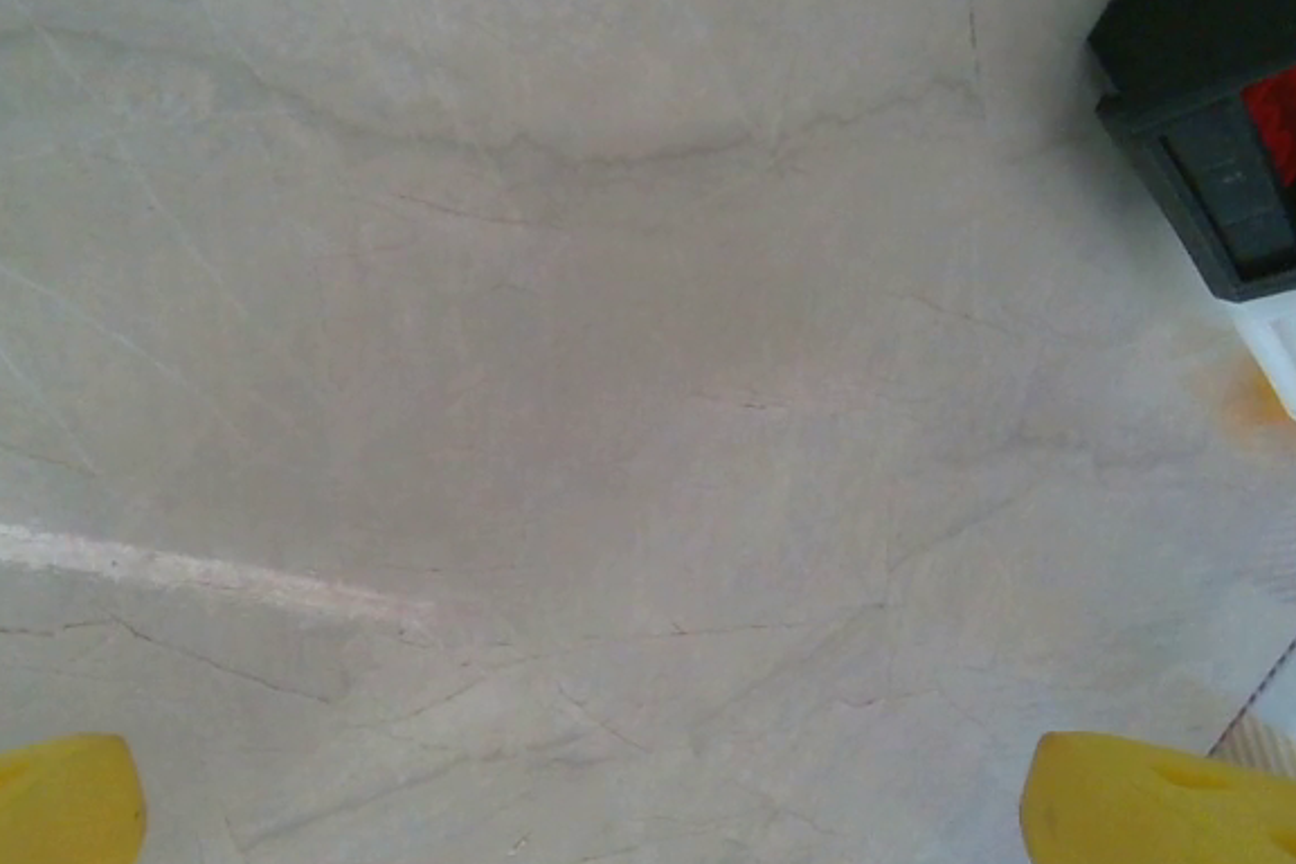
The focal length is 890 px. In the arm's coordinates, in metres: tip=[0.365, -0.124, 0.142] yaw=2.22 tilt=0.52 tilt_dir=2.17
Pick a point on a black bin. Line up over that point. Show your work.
Black bin: at (1195, 61)
Where the gripper would land: (287, 383)
Gap right in the picture ~ 0.229 m
Gap up in the picture ~ 0.056 m
Picture right, in the arm's axes = (cos(yaw), sin(yaw)) = (cos(2.22), sin(2.22)) = (-0.605, 0.797)
Picture up, in the arm's axes = (-sin(yaw), cos(yaw)) = (-0.797, -0.605)
Move = gap right * picture right + gap up * picture up = 0.229 * (-0.605, 0.797) + 0.056 * (-0.797, -0.605) = (-0.183, 0.149) m
Goal = tip + move = (0.365, -0.124) + (-0.183, 0.149) = (0.182, 0.025) m
Distance to move = sqrt((-0.183)**2 + 0.149**2) = 0.236 m
Lined up before the move (within 0.02 m)? 0.236 >= 0.02, so no
